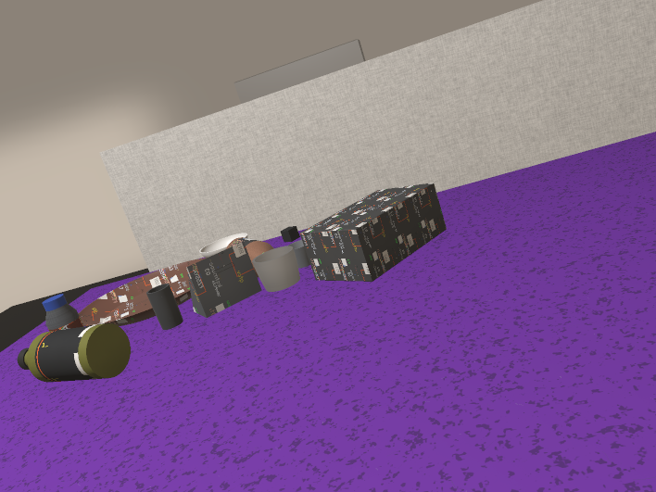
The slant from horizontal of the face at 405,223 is 90°.
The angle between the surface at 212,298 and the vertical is 0°.
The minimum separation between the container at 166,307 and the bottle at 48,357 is 3.3 in.
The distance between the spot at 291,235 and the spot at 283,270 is 11.1 in.
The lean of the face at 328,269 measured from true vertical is 0°.
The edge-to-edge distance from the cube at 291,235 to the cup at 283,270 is 8.6 in.
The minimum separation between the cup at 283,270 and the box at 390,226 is 1.2 in.
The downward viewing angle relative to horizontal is 15°.
